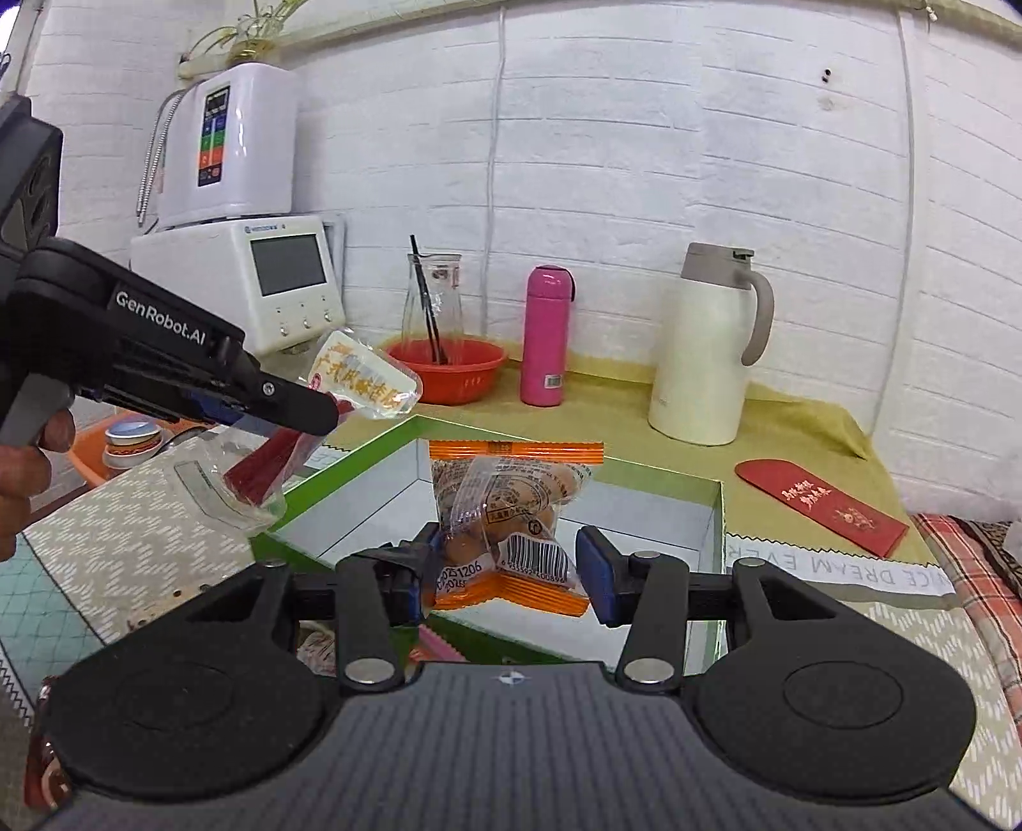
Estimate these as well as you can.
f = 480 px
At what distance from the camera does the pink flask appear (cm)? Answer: About 64.1 centimetres.
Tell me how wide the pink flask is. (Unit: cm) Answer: About 6.2 centimetres.
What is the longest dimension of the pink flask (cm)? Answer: About 20.2 centimetres.
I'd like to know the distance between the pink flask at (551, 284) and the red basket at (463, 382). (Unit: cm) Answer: About 18.3 centimetres.
